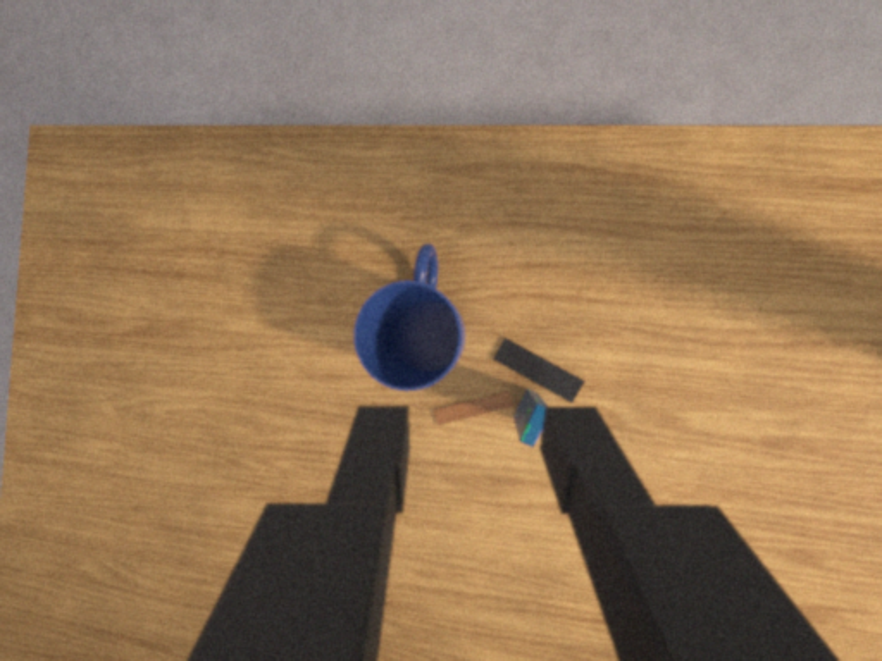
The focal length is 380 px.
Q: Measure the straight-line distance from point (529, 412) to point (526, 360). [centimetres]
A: around 7 cm
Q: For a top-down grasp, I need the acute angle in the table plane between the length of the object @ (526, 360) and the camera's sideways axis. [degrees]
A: around 29 degrees
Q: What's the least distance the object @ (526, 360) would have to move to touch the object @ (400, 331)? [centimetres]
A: around 3 cm
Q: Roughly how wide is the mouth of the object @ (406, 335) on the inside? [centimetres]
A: around 7 cm
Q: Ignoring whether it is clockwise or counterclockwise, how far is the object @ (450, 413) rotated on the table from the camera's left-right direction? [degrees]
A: around 15 degrees
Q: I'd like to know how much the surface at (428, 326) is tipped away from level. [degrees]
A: around 0 degrees
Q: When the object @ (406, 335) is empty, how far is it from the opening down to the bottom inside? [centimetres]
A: around 9 cm
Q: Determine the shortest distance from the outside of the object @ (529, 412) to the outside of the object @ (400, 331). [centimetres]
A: around 6 cm
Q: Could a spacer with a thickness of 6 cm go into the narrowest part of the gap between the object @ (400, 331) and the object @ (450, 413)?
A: no
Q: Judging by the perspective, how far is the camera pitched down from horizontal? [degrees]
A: around 82 degrees
